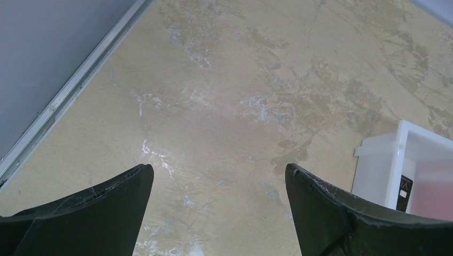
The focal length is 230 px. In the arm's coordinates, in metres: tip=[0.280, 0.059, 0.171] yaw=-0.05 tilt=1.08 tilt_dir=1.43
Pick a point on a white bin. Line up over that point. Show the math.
White bin: pixel (411, 152)
Going straight down, the gripper lands at: (202, 178)
Error right in the image ≈ 0.295 m
Error up in the image ≈ 0.037 m
Image right, in the arm's axes = (cos(yaw), sin(yaw)) = (cos(-0.05), sin(-0.05)) = (0.999, -0.050)
Image up, in the arm's axes = (-sin(yaw), cos(yaw)) = (0.050, 0.999)
Move = error right × image right + error up × image up = 0.295 × (0.999, -0.050) + 0.037 × (0.050, 0.999) = (0.297, 0.022) m
Goal = tip + move = (0.280, 0.059) + (0.297, 0.022) = (0.577, 0.081) m
Distance to move = √(0.297² + 0.022²) = 0.298 m
Lined up already (within 0.02 m)? 0.298 ≥ 0.02, so no
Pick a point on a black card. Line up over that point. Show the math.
Black card: pixel (406, 182)
Going straight down, the gripper lands at: (202, 178)
Error right in the image ≈ 0.308 m
Error up in the image ≈ -0.006 m
Image right, in the arm's axes = (cos(yaw), sin(yaw)) = (cos(-0.05), sin(-0.05)) = (0.999, -0.050)
Image up, in the arm's axes = (-sin(yaw), cos(yaw)) = (0.050, 0.999)
Move = error right × image right + error up × image up = 0.308 × (0.999, -0.050) + (-0.006) × (0.050, 0.999) = (0.307, -0.021) m
Goal = tip + move = (0.280, 0.059) + (0.307, -0.021) = (0.587, 0.038) m
Distance to move = √(0.307² + (-0.021)²) = 0.308 m
Lined up already (within 0.02 m)? 0.308 ≥ 0.02, so no
